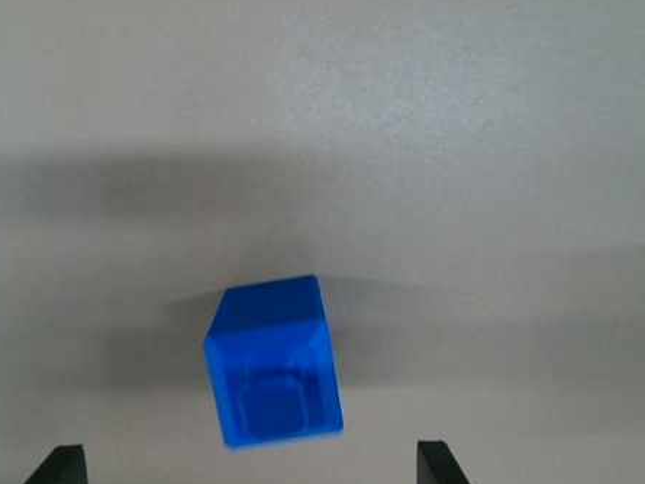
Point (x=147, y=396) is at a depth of 27.7 cm.
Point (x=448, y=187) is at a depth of 26.8 cm.
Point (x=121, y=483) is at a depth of 28.4 cm.
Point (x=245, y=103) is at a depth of 25.6 cm.
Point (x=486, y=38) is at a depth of 25.7 cm.
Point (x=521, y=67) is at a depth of 26.0 cm.
